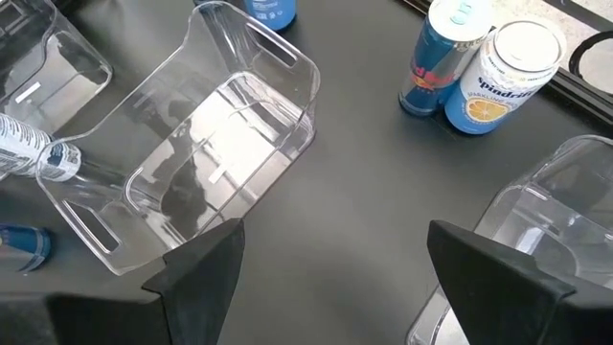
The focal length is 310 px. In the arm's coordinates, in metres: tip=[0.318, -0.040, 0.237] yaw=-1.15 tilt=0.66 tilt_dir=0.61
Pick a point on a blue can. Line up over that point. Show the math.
Blue can: pixel (436, 62)
Spot straight below the gripper: (350, 253)
Offset right in the image ~ 0.085 m
Offset up in the image ~ 0.163 m
Image right, in the arm's axes = (cos(yaw), sin(yaw)) = (cos(-1.15), sin(-1.15)) = (0.408, -0.913)
Image up, in the arm's axes = (-sin(yaw), cos(yaw)) = (0.913, 0.408)
Move = offset right * image right + offset up * image up = 0.085 * (0.408, -0.913) + 0.163 * (0.913, 0.408) = (0.183, -0.011) m
New position = tip + move = (0.318, -0.040) + (0.183, -0.011) = (0.501, -0.051) m
Distance to move = sqrt(0.183**2 + (-0.011)**2) = 0.183 m
Lined up before moving (within 0.02 m)? 0.183 >= 0.02, so no
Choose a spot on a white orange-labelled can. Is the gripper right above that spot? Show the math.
White orange-labelled can: pixel (503, 78)
Spot straight below the gripper: (350, 253)
Offset right in the image ~ 0.137 m
Offset up in the image ~ 0.140 m
Image right, in the arm's axes = (cos(yaw), sin(yaw)) = (cos(-1.15), sin(-1.15)) = (0.408, -0.913)
Image up, in the arm's axes = (-sin(yaw), cos(yaw)) = (0.913, 0.408)
Move = offset right * image right + offset up * image up = 0.137 * (0.408, -0.913) + 0.140 * (0.913, 0.408) = (0.184, -0.068) m
New position = tip + move = (0.318, -0.040) + (0.184, -0.068) = (0.502, -0.108) m
Distance to move = sqrt(0.184**2 + (-0.068)**2) = 0.196 m
Lined up (within 0.02 m)? 0.196 >= 0.02, so no
